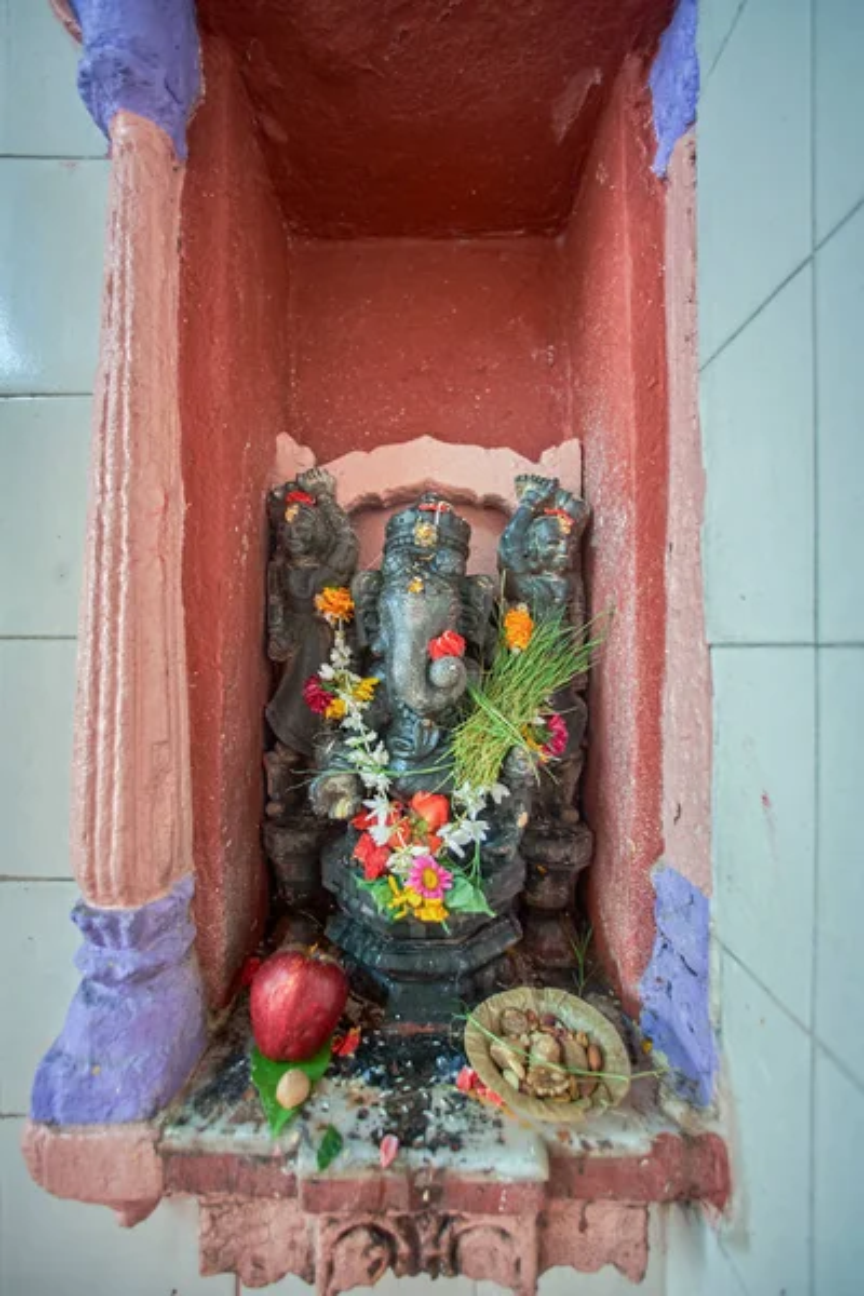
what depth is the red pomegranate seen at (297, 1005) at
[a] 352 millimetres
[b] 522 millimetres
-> b
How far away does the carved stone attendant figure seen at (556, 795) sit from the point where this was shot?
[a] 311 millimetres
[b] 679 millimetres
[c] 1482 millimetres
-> b
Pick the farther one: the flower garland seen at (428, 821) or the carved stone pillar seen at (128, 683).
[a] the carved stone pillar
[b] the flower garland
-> b
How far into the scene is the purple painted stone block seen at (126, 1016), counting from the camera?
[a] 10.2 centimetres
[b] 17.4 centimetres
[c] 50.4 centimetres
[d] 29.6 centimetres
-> c
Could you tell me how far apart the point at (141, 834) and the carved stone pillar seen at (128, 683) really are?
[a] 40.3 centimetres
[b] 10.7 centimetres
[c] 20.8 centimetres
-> b
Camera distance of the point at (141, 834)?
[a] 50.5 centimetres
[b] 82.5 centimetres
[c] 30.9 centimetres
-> a
